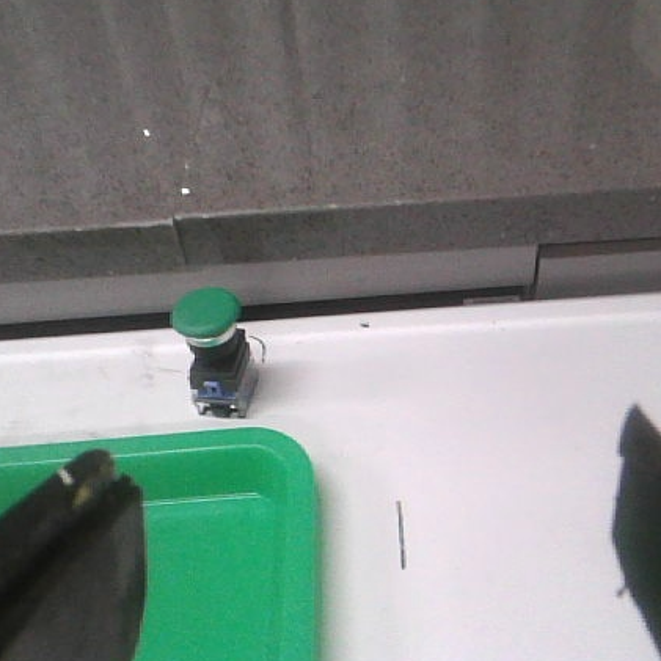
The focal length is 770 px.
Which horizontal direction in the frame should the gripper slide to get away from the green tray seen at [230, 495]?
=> Right
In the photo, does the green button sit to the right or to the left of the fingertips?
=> Left
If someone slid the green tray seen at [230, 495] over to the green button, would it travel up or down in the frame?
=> Up
